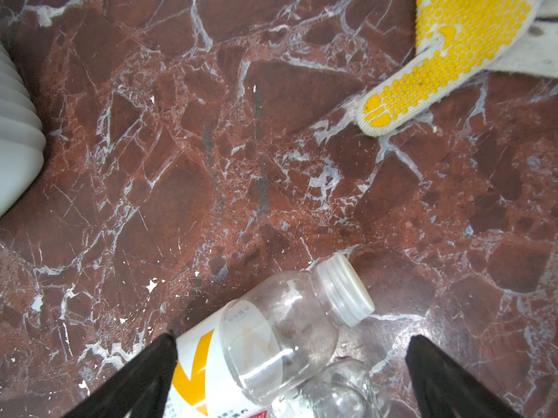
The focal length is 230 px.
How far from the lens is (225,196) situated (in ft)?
0.68

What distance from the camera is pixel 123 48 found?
0.770 ft

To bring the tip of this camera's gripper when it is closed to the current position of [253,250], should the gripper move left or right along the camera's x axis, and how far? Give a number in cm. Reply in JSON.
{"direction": "left", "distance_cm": 2.4}

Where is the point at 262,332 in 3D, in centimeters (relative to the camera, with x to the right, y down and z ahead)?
(-1.0, 6.9, 14.0)

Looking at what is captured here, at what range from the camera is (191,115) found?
216 millimetres

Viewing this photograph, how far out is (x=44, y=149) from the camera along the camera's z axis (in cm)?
26.6

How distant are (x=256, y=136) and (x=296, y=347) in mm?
149

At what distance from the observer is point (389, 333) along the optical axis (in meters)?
0.17

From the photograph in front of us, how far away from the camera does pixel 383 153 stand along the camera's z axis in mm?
172

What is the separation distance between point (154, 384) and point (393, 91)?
19.7 centimetres

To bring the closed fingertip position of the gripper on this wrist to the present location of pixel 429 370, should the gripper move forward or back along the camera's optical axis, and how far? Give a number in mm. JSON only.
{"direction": "back", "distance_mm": 18}

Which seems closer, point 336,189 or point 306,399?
point 306,399

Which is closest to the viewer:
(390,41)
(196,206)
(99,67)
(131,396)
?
(131,396)

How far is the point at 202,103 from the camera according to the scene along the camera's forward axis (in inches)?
8.36

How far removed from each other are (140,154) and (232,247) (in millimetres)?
124

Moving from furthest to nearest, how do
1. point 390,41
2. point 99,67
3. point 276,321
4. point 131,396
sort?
point 99,67 → point 390,41 → point 276,321 → point 131,396

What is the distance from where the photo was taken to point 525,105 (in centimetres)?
14.7

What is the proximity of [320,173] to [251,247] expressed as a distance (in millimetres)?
82

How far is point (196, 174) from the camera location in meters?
0.21

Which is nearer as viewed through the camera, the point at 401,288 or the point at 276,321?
the point at 276,321

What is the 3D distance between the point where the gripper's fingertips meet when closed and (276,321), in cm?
4.8

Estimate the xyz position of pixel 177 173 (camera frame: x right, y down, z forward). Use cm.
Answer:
(-9.3, -3.1, 22.1)

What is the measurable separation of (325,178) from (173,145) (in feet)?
0.47

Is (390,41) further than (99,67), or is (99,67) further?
(99,67)

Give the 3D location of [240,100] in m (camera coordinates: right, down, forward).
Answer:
(-0.033, -0.086, 0.202)

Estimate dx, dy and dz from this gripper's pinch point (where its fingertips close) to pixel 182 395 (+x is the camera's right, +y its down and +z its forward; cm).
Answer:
(-6.0, 5.4, 4.9)

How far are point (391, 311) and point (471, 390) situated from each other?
0.12 metres
